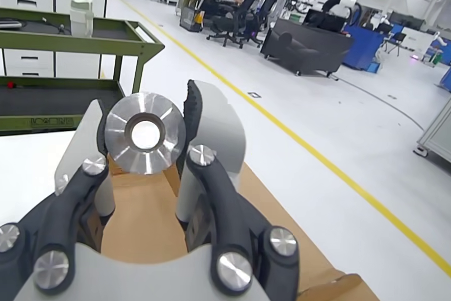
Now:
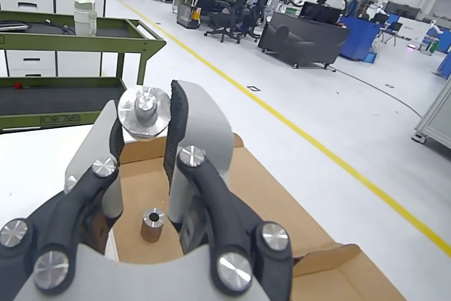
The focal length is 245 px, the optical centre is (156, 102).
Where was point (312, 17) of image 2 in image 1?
[317, 25]
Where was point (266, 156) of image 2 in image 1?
[264, 165]
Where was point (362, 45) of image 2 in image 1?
[366, 55]
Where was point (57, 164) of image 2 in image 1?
[41, 173]
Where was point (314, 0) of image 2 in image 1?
[319, 7]
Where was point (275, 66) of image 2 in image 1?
[277, 72]
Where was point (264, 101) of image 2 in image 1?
[264, 108]
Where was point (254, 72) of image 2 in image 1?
[255, 78]
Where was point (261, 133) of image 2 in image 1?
[260, 141]
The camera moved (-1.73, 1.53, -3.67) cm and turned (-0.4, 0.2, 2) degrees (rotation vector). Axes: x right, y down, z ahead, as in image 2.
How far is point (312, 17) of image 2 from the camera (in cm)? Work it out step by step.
Match in image 1: (317, 25)
Lens distortion: too large to triangulate
Depth ≈ 328.9 cm
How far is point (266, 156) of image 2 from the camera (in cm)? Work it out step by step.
Match in image 1: (264, 165)
Lens distortion: small
With the camera's turn undone = (264, 165) rotated by (0.4, -0.2, -2) degrees = (265, 159)
Parallax in y = 159 − 156 = 3 px, too small to triangulate
Depth ≈ 160.9 cm
